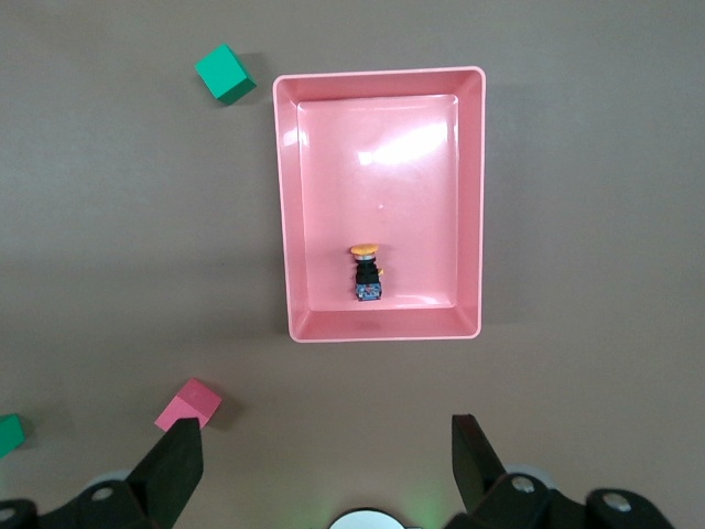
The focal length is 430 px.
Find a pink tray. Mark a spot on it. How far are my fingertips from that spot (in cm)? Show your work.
Where the fingertips would meet: at (327, 421), depth: about 16.4 cm
Pink tray: at (380, 149), depth: about 58.7 cm
Forward = object depth - fingertip depth = 58.7 - 16.4 = 42.3 cm
Right of the fingertips: about 4.6 cm
Down from the fingertips: about -22.1 cm
Straight-line distance = sqrt(forward^2 + right^2 + down^2) = sqrt(42.3^2 + 4.6^2 + (-22.1)^2) = 47.9 cm
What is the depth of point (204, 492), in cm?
71.4
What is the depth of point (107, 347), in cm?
66.7
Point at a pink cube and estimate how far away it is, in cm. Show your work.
Position in the image: (194, 401)
Edge pixels: (172, 399), (205, 424)
Span in pixels = sqrt((205 - 172)^2 + (424 - 399)^2) = 41 px
Real span: about 6.1 cm
Distance from the camera = focal length * real span / span in pixels = 430 * 6.1 / 41 = 64.0 cm
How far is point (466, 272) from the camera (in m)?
0.577
